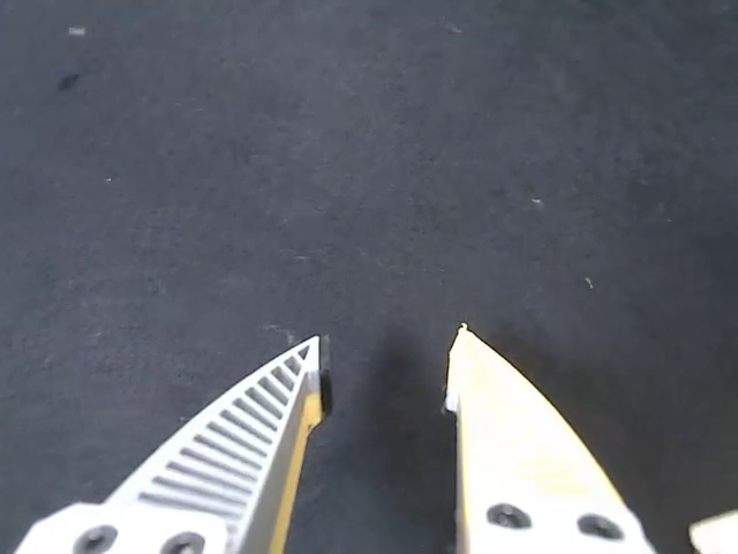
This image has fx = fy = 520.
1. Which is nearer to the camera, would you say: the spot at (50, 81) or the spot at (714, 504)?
spot at (714, 504)
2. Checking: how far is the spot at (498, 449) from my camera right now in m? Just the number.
0.088
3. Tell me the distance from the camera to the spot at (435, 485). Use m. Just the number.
0.134
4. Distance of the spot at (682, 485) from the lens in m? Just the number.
0.128
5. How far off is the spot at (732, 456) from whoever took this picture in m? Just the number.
0.128
